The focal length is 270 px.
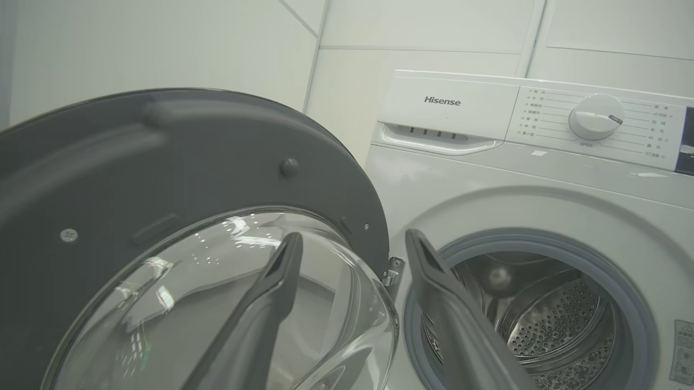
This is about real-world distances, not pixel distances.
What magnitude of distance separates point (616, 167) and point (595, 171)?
24mm

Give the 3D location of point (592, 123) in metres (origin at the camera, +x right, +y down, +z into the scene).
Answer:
(0.320, -0.110, 0.340)

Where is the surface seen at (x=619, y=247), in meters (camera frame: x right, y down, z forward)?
(0.341, 0.052, 0.324)

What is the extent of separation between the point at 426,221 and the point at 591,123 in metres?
0.251

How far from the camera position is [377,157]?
45.2cm

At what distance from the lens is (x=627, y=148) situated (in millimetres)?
330

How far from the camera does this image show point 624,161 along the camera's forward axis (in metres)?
0.329

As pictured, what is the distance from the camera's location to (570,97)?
14.05 inches

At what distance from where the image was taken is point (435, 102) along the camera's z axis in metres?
0.421

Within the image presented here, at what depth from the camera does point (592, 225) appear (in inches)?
13.30

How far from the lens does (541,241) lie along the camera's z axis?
36.9 cm

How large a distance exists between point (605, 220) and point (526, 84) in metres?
0.212

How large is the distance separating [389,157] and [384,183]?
0.141 feet

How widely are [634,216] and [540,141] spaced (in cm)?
14.4

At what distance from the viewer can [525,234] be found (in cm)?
37.9

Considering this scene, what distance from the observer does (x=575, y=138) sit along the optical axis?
0.348 meters

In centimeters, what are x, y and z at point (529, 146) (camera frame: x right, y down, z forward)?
(25.4, -8.5, 37.1)

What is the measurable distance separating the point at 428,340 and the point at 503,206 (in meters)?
0.256
